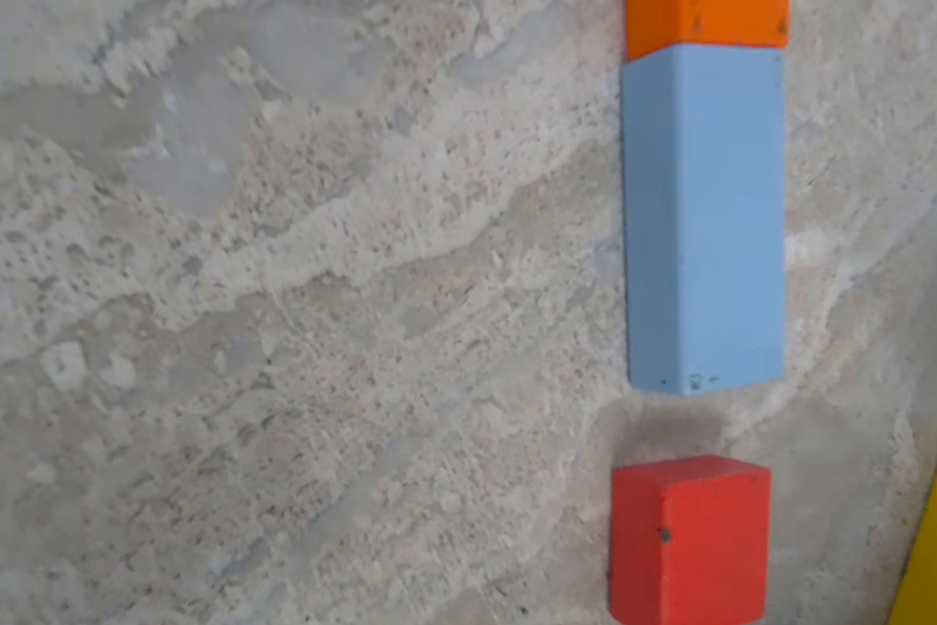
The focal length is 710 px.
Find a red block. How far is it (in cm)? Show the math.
Position in the image: (689, 537)
Opposite edges: (612, 548), (767, 552)
Apparent size = sqrt((767 - 612)^2 + (552 - 548)^2) = 155 px
Physical size ≈ 3.2 cm
Distance from the camera = focal length * physical size / apparent size = 710 * 3.2 / 155 = 14.7 cm
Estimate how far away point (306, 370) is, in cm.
11.8
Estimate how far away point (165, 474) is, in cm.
11.0
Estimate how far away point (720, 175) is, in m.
0.133
